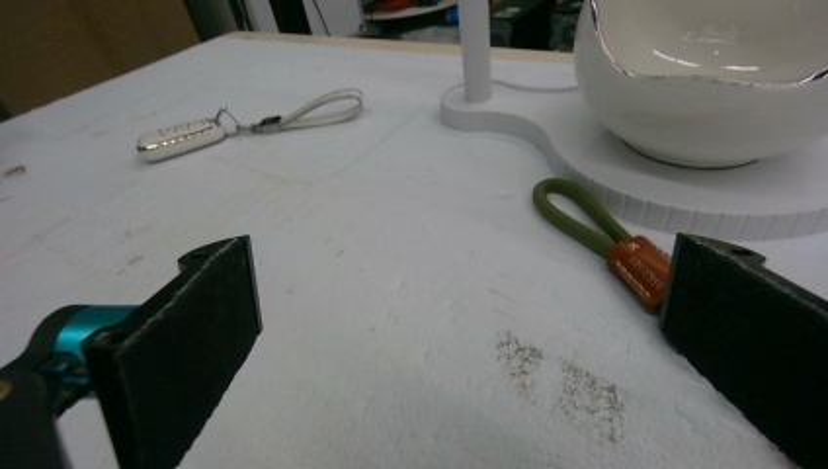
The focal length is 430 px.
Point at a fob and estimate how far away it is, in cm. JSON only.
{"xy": [168, 141], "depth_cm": 34.0}
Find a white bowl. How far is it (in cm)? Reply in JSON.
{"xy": [702, 112], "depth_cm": 17.7}
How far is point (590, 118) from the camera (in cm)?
26.8
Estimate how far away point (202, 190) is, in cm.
30.0
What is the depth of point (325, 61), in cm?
47.9
